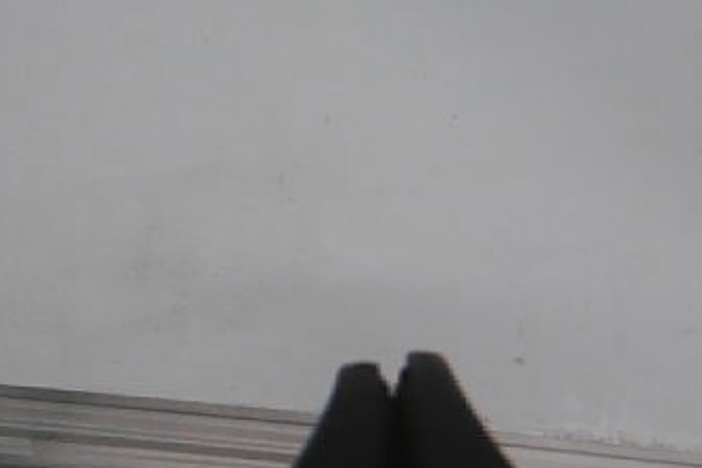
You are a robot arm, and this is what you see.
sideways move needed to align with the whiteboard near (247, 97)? 38 mm left
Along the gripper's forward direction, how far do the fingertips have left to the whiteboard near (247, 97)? 153 mm
